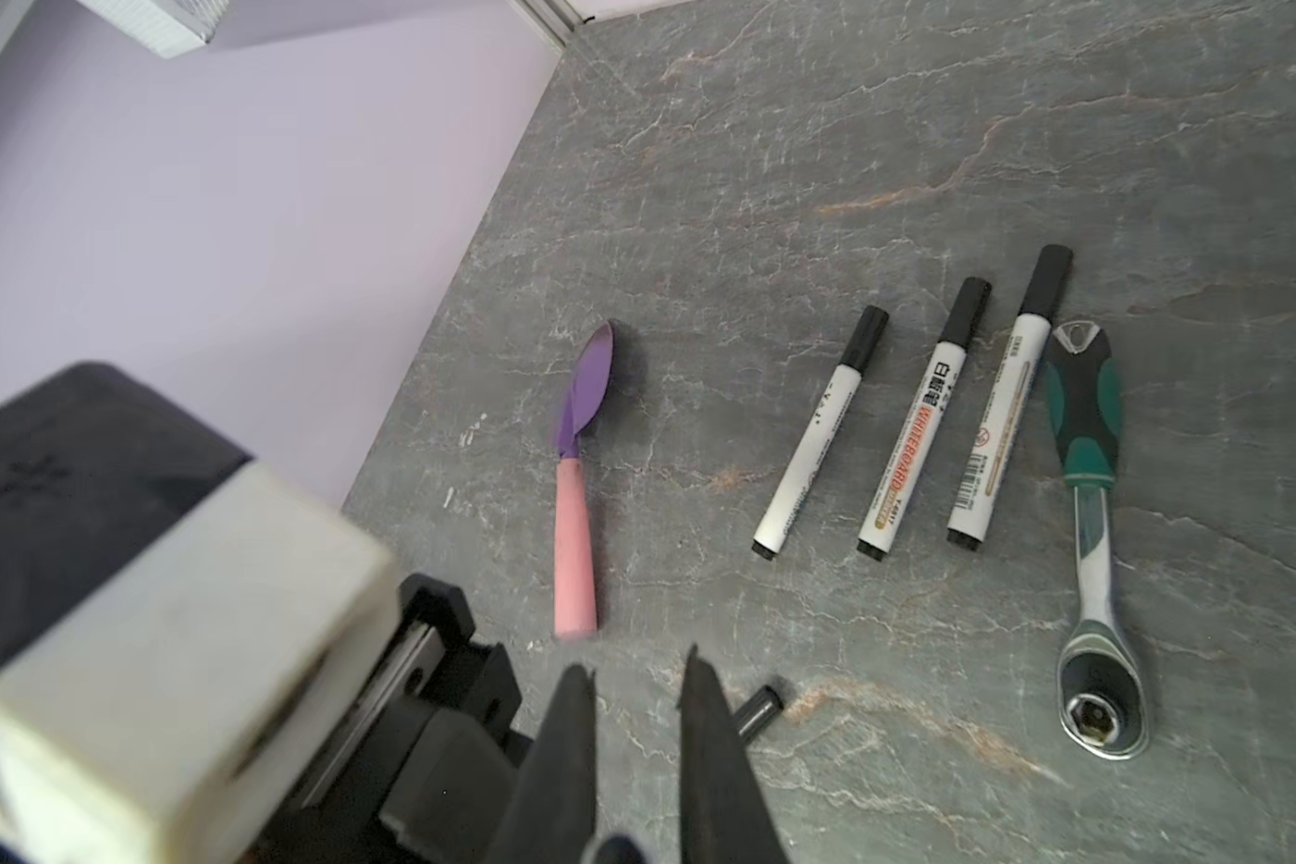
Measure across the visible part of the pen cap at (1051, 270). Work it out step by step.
Physical size ≈ 3.4 cm
Edge pixels: (1035, 313), (1061, 245)
Size in pixels = √((1061 - 1035)² + (313 - 245)²) = 73 px
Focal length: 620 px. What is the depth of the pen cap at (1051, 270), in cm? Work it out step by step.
Depth = focal length · physical size / size in pixels = 620 · 3.4 / 73 = 28.9 cm
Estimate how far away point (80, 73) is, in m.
0.47
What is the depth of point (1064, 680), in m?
0.23
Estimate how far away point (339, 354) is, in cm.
62.7
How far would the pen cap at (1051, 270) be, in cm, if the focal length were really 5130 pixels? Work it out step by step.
Depth = focal length · physical size / size in pixels = 5130 · 3.4 / 73 = 238.9 cm
